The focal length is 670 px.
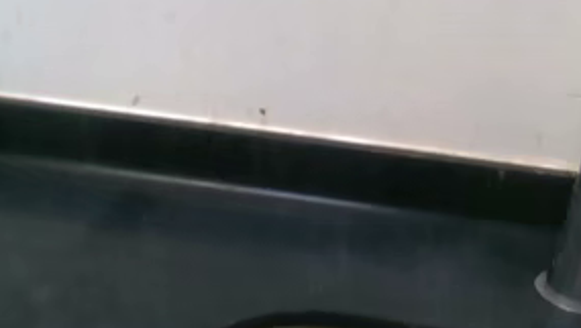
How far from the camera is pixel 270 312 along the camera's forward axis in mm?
381

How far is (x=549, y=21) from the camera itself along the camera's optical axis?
445 mm

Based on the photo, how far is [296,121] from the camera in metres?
0.50

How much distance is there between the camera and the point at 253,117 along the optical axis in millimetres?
508

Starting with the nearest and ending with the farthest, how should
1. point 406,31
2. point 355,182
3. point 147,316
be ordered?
point 147,316
point 406,31
point 355,182

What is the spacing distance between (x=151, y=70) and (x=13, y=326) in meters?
0.22

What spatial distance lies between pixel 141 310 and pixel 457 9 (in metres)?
0.28

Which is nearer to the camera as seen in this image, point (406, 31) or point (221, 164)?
point (406, 31)

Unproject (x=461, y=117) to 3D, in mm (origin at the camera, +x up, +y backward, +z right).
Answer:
(33, -481, 123)

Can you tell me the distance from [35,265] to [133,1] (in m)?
0.20

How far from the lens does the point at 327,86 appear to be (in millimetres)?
488

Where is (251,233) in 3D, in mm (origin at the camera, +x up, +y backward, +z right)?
(-48, -461, -26)

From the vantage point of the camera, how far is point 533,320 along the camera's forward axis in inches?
15.30

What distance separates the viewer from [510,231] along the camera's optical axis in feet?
1.58

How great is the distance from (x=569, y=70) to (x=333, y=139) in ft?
0.56

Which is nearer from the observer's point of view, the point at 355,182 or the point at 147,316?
the point at 147,316

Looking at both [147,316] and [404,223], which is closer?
[147,316]

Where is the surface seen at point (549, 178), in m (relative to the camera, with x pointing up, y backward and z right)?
(-0.011, -0.474, 0.186)

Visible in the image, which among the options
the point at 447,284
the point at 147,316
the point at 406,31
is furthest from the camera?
the point at 406,31

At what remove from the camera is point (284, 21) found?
475 mm

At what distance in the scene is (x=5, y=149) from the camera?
53.8 centimetres

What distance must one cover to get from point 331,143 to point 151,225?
142mm

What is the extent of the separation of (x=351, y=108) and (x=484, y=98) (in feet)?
0.31
